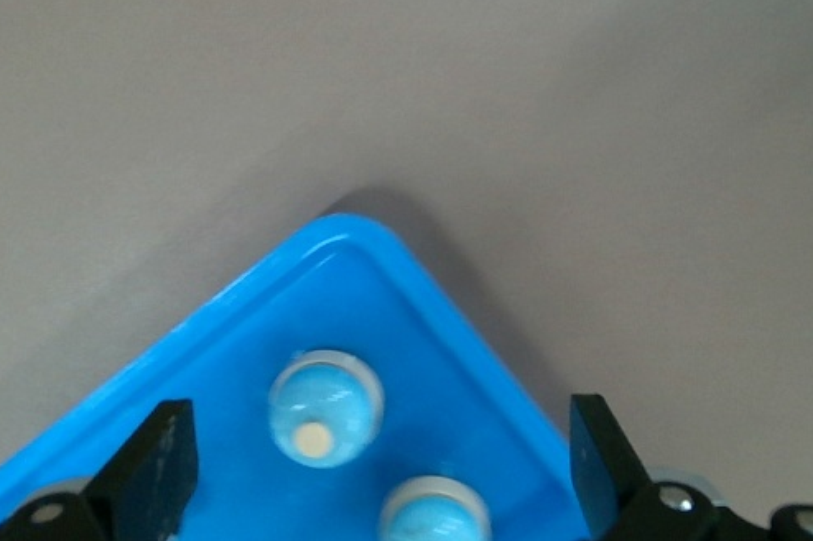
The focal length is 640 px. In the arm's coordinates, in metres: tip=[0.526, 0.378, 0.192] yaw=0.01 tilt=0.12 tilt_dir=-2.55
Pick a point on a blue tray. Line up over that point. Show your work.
Blue tray: at (343, 288)
Going straight down, the gripper lands at: (437, 223)
Offset right in the image ~ -0.053 m
Offset up in the image ~ -0.037 m
Image right, in the arm's axes = (cos(yaw), sin(yaw)) = (cos(0.01), sin(0.01)) = (1.000, 0.010)
Image up, in the arm's axes = (-sin(yaw), cos(yaw)) = (-0.010, 1.000)
Move = offset right * image right + offset up * image up = -0.053 * (1.000, 0.010) + (-0.037) * (-0.010, 1.000) = (-0.053, -0.038) m
New position = tip + move = (0.526, 0.378) + (-0.053, -0.038) = (0.473, 0.340) m
Length of the move = sqrt((-0.053)**2 + (-0.038)**2) = 0.065 m
Lined up already (within 0.02 m)? 0.065 >= 0.02, so no
